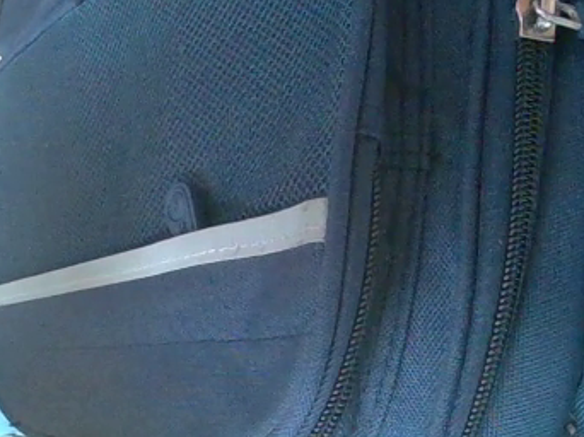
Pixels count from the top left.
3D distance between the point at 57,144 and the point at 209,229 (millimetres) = 99
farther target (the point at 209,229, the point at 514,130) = point at 209,229
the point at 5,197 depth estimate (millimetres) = 278
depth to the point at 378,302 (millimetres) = 147
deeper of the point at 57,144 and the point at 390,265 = point at 57,144
